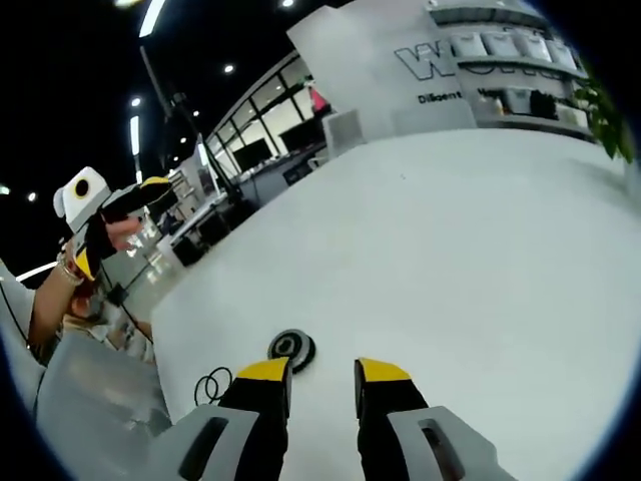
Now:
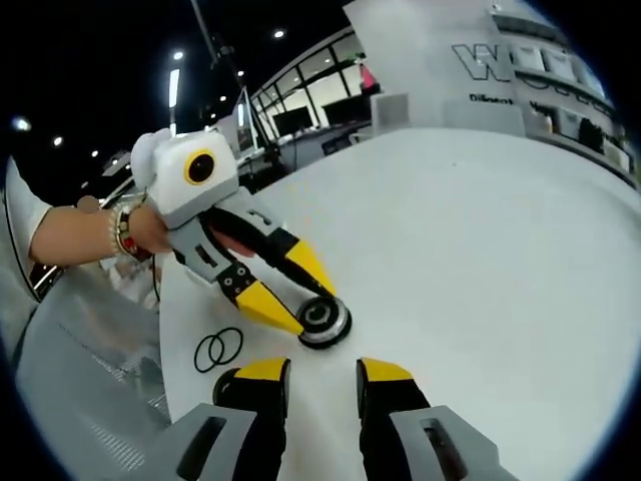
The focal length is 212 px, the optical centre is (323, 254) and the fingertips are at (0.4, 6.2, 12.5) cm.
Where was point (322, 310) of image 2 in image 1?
[288, 342]
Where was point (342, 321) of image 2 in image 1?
[305, 349]
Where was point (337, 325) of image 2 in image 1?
[301, 352]
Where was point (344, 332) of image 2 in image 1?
[308, 358]
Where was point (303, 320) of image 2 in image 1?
[275, 353]
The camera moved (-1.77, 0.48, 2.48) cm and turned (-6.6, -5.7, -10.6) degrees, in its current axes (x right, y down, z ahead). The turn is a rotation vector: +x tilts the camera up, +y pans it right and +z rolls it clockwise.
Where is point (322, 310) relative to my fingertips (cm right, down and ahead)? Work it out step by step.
Match in image 1: (288, 342)
Lens distortion: too large to triangulate
Depth ≈ 15.3 cm
Right of the camera = (x − centre x) × depth ÷ focal length = (322 − 323) × 15.3 ÷ 212 = -0.1 cm
Down from the camera = (y − centre y) × depth ÷ focal length = (310 − 254) × 15.3 ÷ 212 = 4.0 cm
Offset = (right, down, depth) − fingertips = (-0.1, 4.0, 15.3) − (0.4, 6.2, 12.5) = (-0.5, -2.2, 2.8) cm
If I closed now, would that point be between the fingertips? no
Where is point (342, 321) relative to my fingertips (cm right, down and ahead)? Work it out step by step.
Match in image 1: (305, 349)
Lens distortion: too large to triangulate
Depth ≈ 14.3 cm
Right of the camera = (x − centre x) × depth ÷ focal length = (342 − 323) × 14.3 ÷ 212 = 1.3 cm
Down from the camera = (y − centre y) × depth ÷ focal length = (321 − 254) × 14.3 ÷ 212 = 4.5 cm
Offset = (right, down, depth) − fingertips = (1.3, 4.5, 14.3) − (0.4, 6.2, 12.5) = (0.9, -1.7, 1.8) cm
If I closed now, would that point be between the fingertips? no
